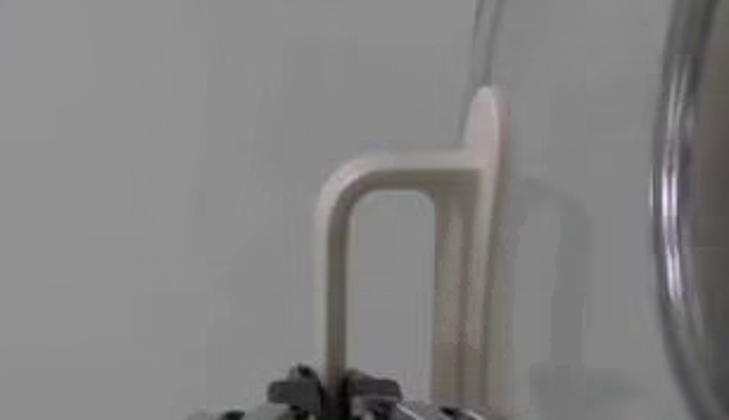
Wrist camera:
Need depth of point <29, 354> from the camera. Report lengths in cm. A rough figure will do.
approximately 56 cm

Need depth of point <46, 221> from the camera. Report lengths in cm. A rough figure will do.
approximately 55 cm

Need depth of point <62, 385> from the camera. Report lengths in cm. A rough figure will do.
approximately 56 cm

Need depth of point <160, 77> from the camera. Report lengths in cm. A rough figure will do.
approximately 54 cm

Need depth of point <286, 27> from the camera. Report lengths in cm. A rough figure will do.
approximately 54 cm

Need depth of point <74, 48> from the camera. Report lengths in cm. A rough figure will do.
approximately 54 cm

